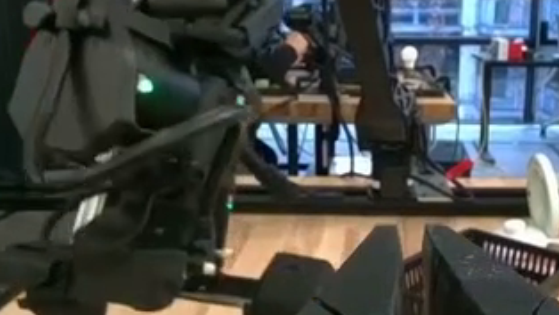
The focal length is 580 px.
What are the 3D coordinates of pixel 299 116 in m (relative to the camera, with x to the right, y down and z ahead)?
(0.068, -0.124, 1.754)

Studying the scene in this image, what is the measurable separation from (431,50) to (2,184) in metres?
3.978

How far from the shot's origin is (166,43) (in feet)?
1.022

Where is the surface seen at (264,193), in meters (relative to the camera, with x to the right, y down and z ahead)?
(-0.018, 0.049, 0.808)

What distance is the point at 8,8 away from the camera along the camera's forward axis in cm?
368.0

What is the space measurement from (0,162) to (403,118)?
0.577 m

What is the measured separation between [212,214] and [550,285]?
28.8 cm

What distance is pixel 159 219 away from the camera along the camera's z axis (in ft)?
1.078

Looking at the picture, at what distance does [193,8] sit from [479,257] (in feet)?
0.864

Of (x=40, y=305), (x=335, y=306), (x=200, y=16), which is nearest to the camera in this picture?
(x=335, y=306)

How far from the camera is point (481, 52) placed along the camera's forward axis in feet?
14.251

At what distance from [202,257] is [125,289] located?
0.044 metres

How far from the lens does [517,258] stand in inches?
20.22

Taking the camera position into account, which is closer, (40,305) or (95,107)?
(95,107)

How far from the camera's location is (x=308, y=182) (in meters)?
0.886

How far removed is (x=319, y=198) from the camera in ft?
2.536

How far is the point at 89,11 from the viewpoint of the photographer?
11.19 inches

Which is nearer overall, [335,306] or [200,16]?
[335,306]

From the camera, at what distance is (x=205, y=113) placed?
31.6 cm

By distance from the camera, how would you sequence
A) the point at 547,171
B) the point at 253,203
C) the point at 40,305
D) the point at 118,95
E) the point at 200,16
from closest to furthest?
the point at 118,95, the point at 200,16, the point at 40,305, the point at 547,171, the point at 253,203

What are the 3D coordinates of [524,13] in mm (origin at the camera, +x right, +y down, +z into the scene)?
(1900, -1124, 4248)

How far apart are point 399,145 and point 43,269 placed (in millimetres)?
501
